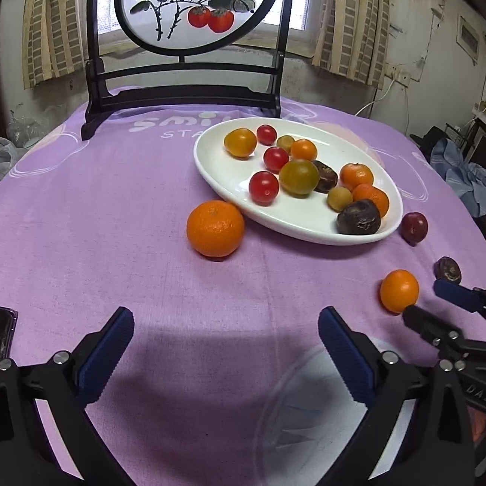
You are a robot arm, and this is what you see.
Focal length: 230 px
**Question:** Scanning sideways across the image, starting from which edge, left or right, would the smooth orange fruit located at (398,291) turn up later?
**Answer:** Left

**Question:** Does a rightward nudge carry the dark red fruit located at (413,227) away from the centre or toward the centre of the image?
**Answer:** Away from the centre

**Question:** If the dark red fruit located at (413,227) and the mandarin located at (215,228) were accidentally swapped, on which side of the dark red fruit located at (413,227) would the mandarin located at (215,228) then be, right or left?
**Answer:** Right

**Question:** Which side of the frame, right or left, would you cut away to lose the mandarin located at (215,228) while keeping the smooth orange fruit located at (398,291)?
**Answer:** Left

